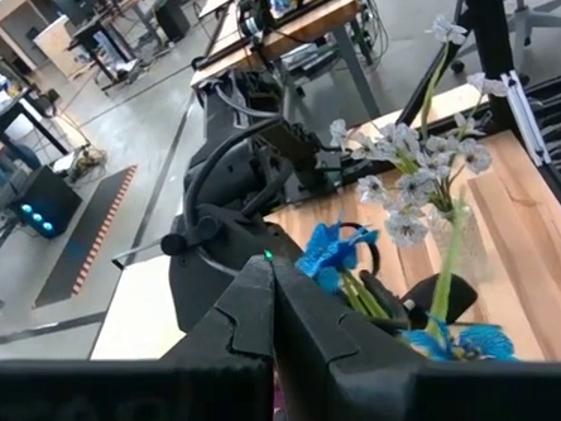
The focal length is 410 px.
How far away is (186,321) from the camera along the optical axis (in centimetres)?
21.7

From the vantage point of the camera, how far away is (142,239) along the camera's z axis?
9.149 feet

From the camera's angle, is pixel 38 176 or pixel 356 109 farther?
pixel 38 176

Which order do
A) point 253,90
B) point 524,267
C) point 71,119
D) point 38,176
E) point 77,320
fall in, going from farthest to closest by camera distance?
point 71,119, point 38,176, point 77,320, point 524,267, point 253,90

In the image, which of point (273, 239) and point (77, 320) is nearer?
point (273, 239)

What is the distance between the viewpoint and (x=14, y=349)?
2.57 metres

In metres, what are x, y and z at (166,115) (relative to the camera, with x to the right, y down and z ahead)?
(-1.198, -0.991, 4.163)

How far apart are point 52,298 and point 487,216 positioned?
2.97 m

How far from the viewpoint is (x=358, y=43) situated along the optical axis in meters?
2.92

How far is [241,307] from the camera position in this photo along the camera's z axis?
7.6cm

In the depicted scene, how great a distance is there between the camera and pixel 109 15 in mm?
5147

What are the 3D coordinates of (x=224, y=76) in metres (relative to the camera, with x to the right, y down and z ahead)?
(-0.061, -0.143, 0.431)

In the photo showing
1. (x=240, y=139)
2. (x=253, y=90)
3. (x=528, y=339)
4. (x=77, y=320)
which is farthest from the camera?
(x=77, y=320)

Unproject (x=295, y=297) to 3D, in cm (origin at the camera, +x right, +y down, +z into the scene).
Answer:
(0.3, 1.7, 8.1)

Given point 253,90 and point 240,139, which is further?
point 253,90

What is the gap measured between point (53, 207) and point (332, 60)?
261.7 centimetres

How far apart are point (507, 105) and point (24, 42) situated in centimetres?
628.1

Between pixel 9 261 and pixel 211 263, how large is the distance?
4178mm

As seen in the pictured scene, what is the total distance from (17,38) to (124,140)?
8.548 ft

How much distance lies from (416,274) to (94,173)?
4.04 metres

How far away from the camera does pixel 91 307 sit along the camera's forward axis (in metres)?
2.50

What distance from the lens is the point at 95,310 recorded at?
2472 mm

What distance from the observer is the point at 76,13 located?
489.6cm
